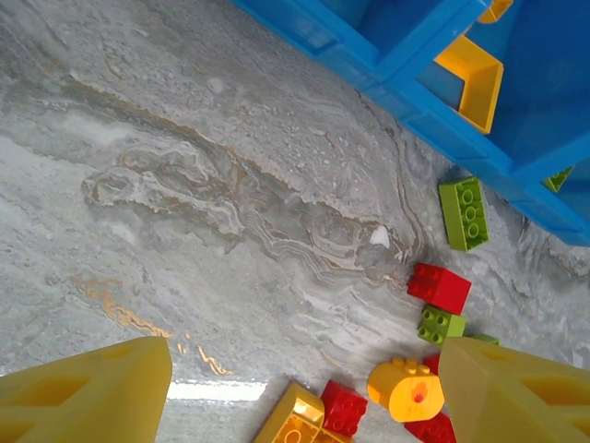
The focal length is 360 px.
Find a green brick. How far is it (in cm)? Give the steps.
Pixel: (462, 197)
Edges: (458, 181), (471, 249)
Apparent size = √((471 - 458)² + (249 - 181)²) = 69 px
True size ≈ 6.4 cm
Depth = focal length · true size / apparent size = 360 · 6.4 / 69 = 33.4 cm
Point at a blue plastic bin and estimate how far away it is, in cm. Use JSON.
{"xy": [382, 45], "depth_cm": 24.1}
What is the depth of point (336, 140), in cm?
28.9
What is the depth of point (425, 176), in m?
0.331
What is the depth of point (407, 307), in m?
0.332
